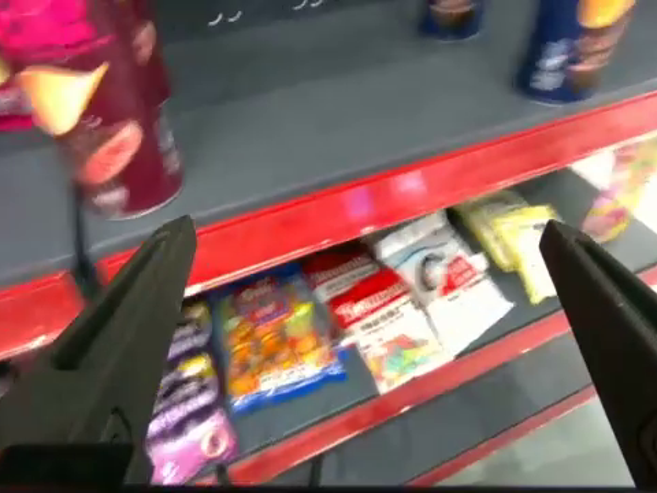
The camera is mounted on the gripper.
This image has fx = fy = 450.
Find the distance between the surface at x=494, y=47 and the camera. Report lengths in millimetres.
436

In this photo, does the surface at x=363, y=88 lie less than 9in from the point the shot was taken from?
Nope

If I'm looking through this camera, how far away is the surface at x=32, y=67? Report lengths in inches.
8

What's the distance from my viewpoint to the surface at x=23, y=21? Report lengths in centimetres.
20

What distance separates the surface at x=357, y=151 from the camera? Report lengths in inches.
13

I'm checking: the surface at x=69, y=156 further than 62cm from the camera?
Nope

